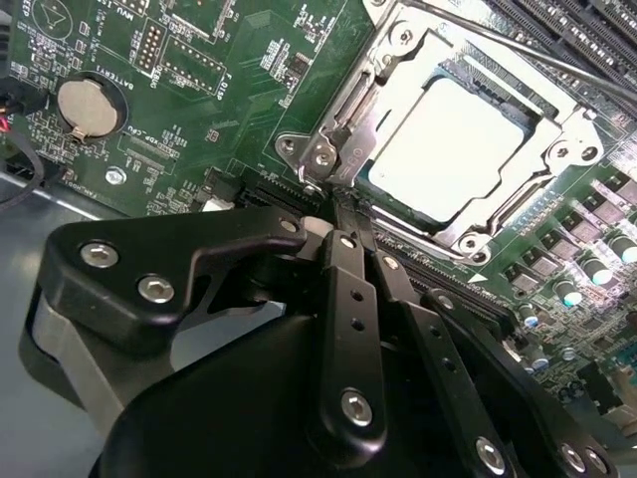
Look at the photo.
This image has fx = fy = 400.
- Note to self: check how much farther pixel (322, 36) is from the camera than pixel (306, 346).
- Pixel (322, 36) is more remote from the camera than pixel (306, 346) by 4.4 centimeters.
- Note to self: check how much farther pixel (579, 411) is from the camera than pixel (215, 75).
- Pixel (579, 411) is more remote from the camera than pixel (215, 75) by 7.9 centimeters.
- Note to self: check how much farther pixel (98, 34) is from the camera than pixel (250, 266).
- Pixel (98, 34) is more remote from the camera than pixel (250, 266) by 2.1 centimeters.
